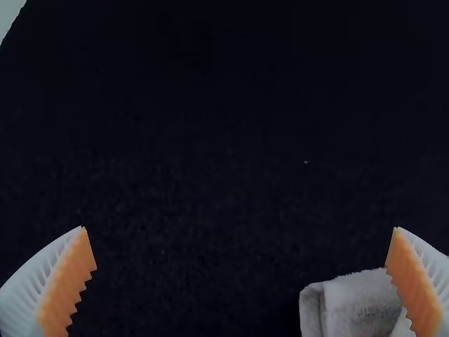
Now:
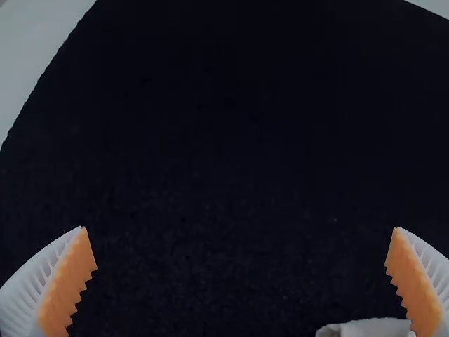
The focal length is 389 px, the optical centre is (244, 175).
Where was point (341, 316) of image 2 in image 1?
[324, 272]
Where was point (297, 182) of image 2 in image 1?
[258, 128]
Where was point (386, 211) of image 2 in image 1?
[362, 148]
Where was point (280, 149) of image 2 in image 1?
[236, 95]
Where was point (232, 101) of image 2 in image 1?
[180, 54]
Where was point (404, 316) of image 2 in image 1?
hidden
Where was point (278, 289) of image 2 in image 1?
[249, 249]
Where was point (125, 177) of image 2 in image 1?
[74, 152]
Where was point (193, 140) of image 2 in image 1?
[141, 101]
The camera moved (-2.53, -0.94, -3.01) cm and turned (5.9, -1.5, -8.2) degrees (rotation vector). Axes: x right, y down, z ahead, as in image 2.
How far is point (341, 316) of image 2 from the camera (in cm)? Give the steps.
Same point in image 1: (324, 272)
Lens distortion: too large to triangulate
Depth ≈ 27.8 cm
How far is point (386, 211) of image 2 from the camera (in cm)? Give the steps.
Same point in image 1: (362, 148)
Lens distortion: too large to triangulate
Depth ≈ 34.4 cm
